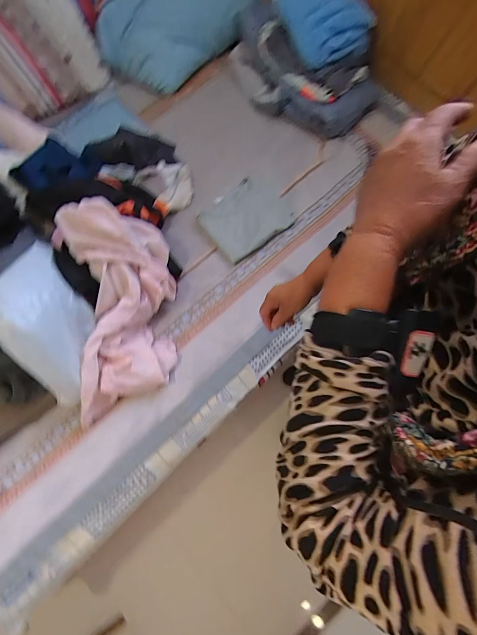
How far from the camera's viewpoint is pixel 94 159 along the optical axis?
1.059 m

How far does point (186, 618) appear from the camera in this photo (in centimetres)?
118.4

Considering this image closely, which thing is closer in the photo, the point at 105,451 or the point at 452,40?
the point at 105,451

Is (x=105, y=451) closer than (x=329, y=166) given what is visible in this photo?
Yes

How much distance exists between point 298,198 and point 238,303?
16.63 inches

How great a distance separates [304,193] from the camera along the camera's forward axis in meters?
1.085

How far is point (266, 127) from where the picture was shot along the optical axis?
1.169 metres

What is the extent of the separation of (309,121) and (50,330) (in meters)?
1.042

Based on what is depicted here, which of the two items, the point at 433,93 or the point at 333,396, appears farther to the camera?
the point at 433,93

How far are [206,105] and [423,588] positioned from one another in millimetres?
1469

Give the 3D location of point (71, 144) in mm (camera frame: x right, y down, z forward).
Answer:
(-575, -591, 1142)

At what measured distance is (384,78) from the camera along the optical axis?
43.55 inches

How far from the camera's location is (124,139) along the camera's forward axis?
1088 millimetres

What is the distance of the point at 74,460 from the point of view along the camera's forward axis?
32.99 inches

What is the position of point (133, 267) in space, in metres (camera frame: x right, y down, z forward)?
(-0.275, -0.125, 0.837)

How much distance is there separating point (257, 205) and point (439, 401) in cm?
94.2

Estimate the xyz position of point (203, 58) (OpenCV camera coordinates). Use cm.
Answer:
(-13.2, -99.1, 129.9)

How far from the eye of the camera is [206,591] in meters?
1.245

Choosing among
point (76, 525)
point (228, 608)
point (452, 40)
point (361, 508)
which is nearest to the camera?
point (361, 508)

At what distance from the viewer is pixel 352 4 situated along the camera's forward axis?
3.419 ft

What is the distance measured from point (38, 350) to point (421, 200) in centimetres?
77.4

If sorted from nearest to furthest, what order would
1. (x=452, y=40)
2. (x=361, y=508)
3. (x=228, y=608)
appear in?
(x=361, y=508) → (x=452, y=40) → (x=228, y=608)

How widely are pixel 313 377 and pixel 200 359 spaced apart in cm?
70.1
